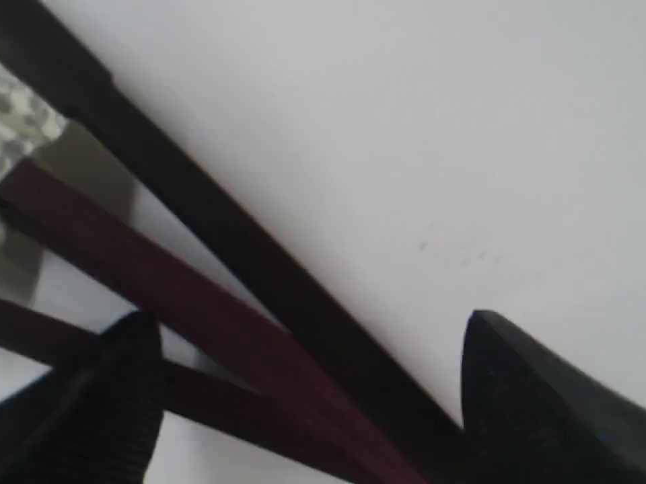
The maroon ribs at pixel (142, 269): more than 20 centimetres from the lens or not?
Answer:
no
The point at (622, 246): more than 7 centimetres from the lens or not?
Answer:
yes
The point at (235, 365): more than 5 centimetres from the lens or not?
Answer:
yes
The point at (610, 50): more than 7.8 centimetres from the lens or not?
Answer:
yes
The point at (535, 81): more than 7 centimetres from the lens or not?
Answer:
yes
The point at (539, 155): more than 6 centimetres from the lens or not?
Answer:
yes
